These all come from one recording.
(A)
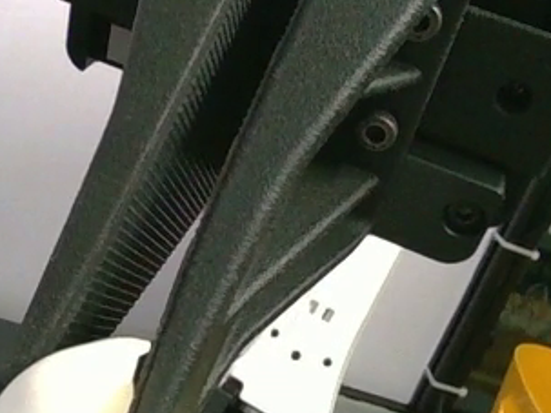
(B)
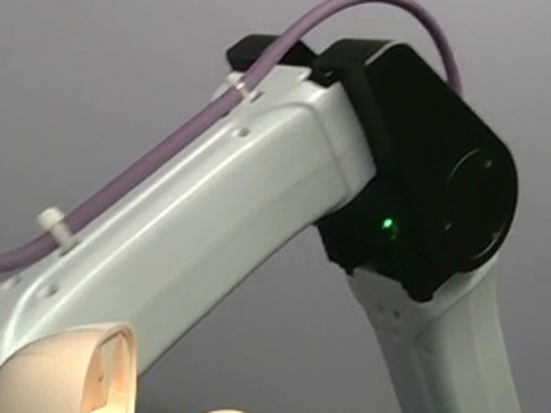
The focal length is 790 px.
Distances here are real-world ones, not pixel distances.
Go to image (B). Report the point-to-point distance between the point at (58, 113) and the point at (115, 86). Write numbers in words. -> Three inches.
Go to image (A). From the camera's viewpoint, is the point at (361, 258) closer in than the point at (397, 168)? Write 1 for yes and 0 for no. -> 0
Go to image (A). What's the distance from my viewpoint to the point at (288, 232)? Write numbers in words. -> Five inches.
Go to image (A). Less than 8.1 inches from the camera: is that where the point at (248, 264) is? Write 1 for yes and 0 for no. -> 1
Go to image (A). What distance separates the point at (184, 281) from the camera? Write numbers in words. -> Four inches.
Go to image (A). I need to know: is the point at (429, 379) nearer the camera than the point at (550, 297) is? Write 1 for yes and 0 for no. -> 1
